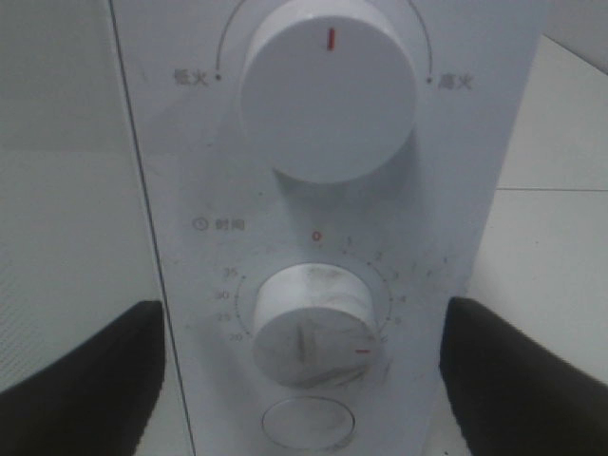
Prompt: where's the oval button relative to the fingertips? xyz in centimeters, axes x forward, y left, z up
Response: (7.0, -0.1, -5.4)

